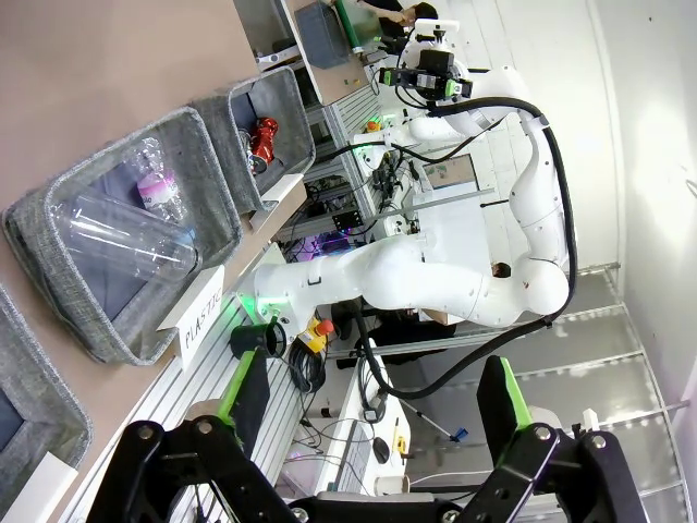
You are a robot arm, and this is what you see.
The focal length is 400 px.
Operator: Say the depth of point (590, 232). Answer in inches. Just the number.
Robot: 141.1
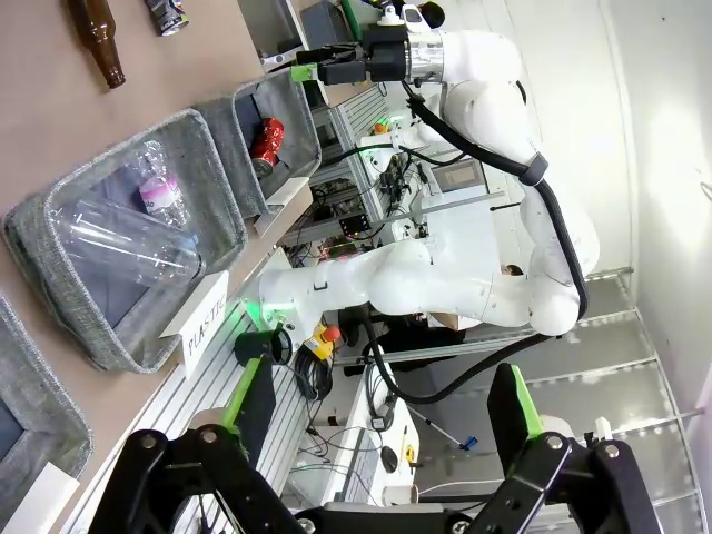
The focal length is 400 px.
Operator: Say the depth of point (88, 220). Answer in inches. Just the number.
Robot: 16.3
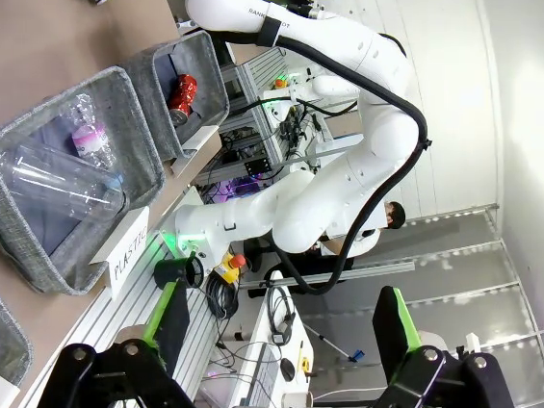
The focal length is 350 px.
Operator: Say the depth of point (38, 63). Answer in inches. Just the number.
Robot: 17.0
